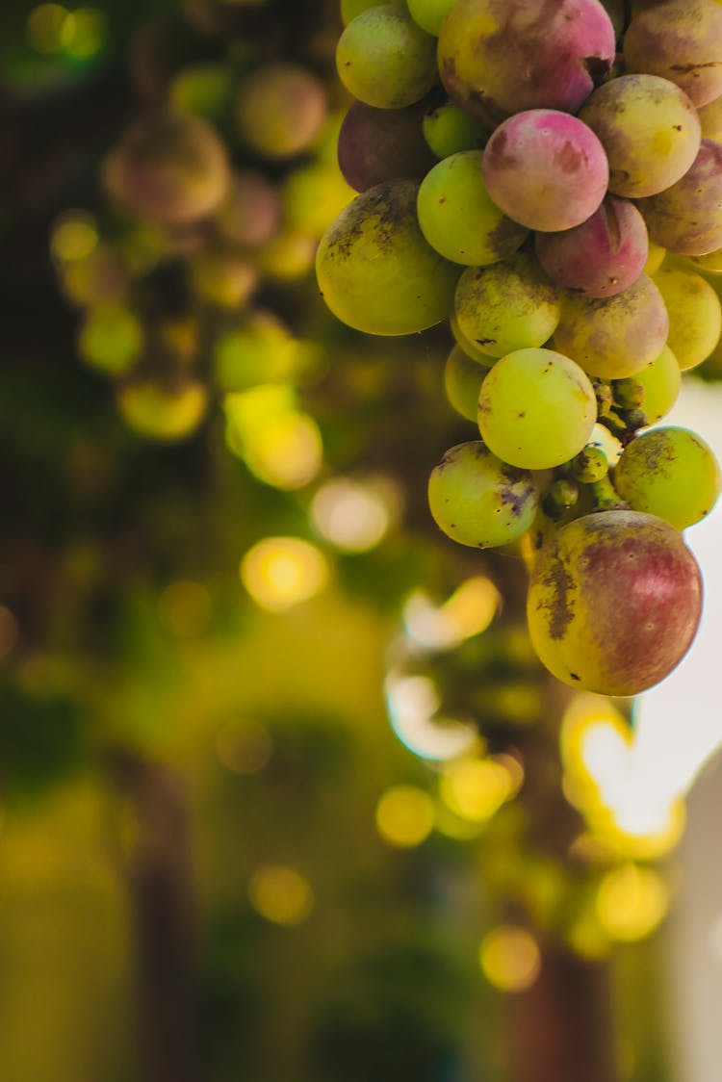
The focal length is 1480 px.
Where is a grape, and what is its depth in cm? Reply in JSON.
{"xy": [614, 602], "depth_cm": 17.5}
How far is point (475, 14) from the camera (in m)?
0.18
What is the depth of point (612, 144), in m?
0.19
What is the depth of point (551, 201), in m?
0.18
